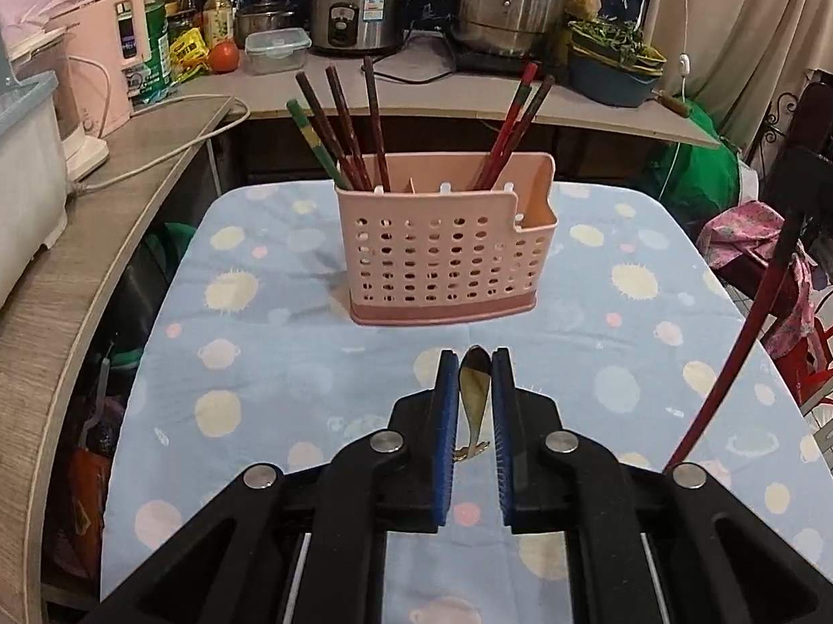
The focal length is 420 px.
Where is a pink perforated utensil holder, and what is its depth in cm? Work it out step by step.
Location: (433, 252)
Endpoints: (343, 242), (553, 232)
Span in pixels = sqrt((553 - 343)^2 + (242 - 232)^2) = 210 px
Actual span: about 17.9 cm
Depth = focal length * actual span / span in pixels = 420 * 17.9 / 210 = 35.8 cm
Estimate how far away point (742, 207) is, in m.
1.04
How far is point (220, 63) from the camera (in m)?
0.75
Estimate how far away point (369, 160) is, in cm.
34.0
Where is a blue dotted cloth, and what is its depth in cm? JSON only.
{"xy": [257, 365], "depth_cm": 32.8}
